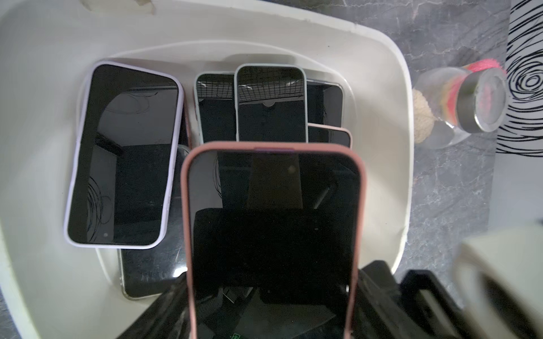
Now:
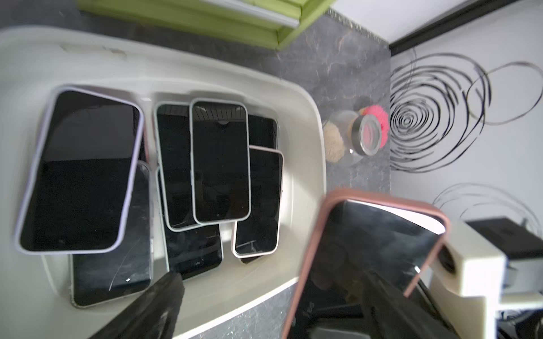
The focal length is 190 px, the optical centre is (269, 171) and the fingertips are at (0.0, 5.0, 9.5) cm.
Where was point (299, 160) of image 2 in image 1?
[371, 143]
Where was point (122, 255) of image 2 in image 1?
[168, 250]
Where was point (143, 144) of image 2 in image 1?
[184, 124]
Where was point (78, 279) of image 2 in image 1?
[127, 271]
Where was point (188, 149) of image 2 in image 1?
[233, 130]
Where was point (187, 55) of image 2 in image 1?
out of view
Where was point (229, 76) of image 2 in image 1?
[284, 27]
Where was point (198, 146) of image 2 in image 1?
[244, 129]
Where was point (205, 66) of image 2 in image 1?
[253, 13]
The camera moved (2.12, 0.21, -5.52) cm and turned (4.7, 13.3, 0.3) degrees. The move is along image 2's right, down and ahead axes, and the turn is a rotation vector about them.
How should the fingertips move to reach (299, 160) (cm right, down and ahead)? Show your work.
Same point in image 1: (371, 143)
Lens distortion: small
With the camera's turn undone = (371, 143) rotated by (-4.7, -13.3, -0.3) degrees = (319, 160)
Shift in x = 319 − 299 = 20 px
Pixels from centre = 319 − 269 = 50 px
Depth = (focal length × move right − pixels from centre × move ahead) ÷ shift = (190 × 2.12 − 50 × (-5.52)) ÷ 20 = (402.8 − (-276)) ÷ 20 = 678.8 ÷ 20 = 33.9 cm
Right of the camera = (x − centre x) × depth ÷ focal length = (299 − 269) × 33.9 ÷ 190 = 5.4 cm
Down from the camera = (y − centre y) × depth ÷ focal length = (160 − 171) × 33.9 ÷ 190 = -2.0 cm
From the fingertips = (right, down, depth) − fingertips = (5.4, -2.0, 33.9) − (0.0, 5.0, 9.5) = (5.4, -7.0, 24.4) cm
Would the fingertips close on that exact spot? no
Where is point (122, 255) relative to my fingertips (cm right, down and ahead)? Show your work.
Same point in image 1: (168, 250)
Lens distortion: small
With the camera's turn undone = (168, 250) rotated by (-4.7, -13.3, -0.3) degrees = (96, 286)
Shift in y = 286 − 255 = 31 px
Pixels from centre = 286 − 171 = 115 px
Depth = (focal length × move down − pixels from centre × move ahead) ÷ shift = (190 × 0.21 − 115 × (-5.52)) ÷ 31 = (39.9 − (-634.8)) ÷ 31 = 674.7 ÷ 31 = 21.8 cm
Right of the camera ≈ -17.0 cm
Down from the camera ≈ 9.0 cm
From the fingertips = (right, down, depth) − fingertips = (-17.0, 9.0, 21.8) − (0.0, 5.0, 9.5) = (-17.0, 4.0, 12.3) cm
Would the fingertips close on that exact spot? no
